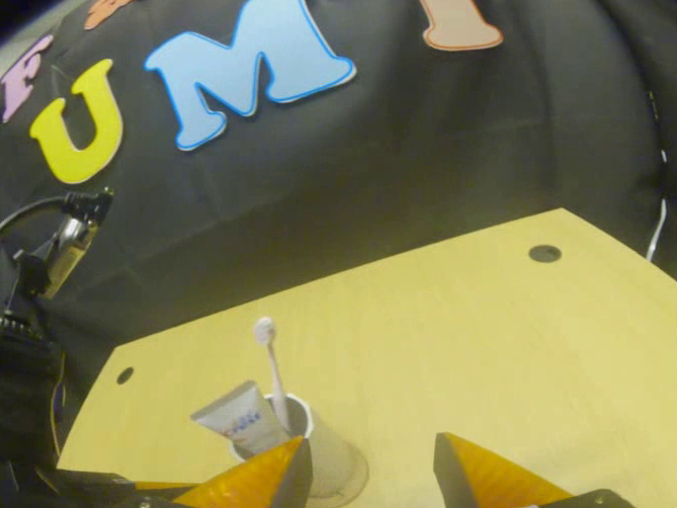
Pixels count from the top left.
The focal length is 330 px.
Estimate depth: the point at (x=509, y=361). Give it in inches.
The point at (x=509, y=361) sits about 10.9 in away.
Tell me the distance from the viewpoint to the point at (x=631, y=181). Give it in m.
That's 0.467 m.
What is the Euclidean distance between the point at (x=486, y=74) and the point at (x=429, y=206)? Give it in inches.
I get 12.1 in.
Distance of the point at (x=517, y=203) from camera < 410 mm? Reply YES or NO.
NO.
